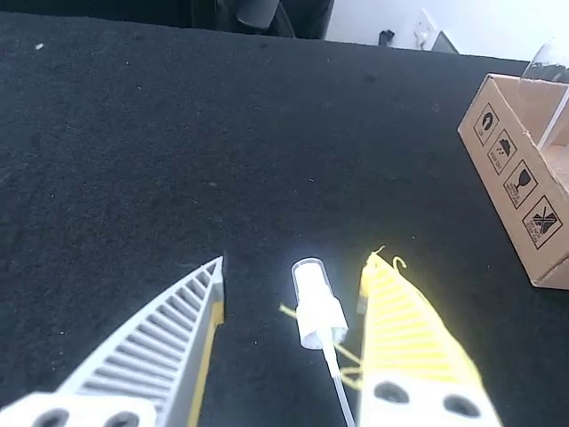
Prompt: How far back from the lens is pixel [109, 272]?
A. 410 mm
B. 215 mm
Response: B.

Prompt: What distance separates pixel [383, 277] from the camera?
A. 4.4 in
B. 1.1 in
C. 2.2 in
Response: A.

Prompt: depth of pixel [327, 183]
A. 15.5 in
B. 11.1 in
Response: B.

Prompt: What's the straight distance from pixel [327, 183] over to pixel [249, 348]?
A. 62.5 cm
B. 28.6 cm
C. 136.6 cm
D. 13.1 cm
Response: D.

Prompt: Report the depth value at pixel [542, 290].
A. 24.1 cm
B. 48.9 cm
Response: A.

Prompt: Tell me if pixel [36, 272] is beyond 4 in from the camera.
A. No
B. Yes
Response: B.

